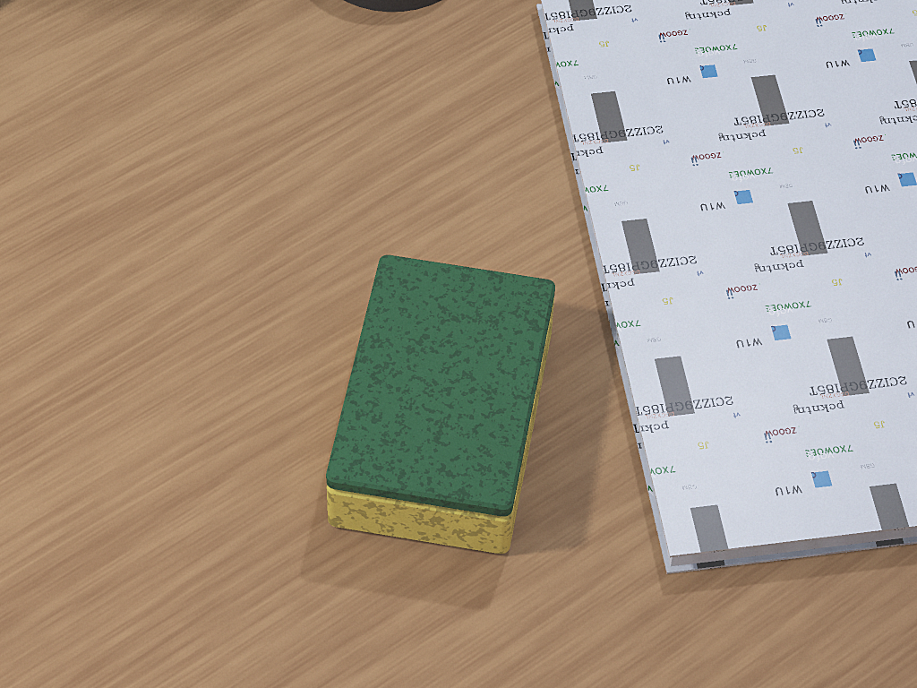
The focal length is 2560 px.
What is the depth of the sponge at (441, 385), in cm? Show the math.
Physical size ≈ 9.3 cm
Edges: (412, 539), (465, 267)
Apparent size = √((465 − 412)² + (539 − 267)²) = 277 px
Depth = focal length × physical size ÷ apparent size = 2560 × 9.3 ÷ 277 = 85.9 cm
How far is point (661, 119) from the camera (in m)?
0.901
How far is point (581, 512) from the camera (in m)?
0.819
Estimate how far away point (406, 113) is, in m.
0.915
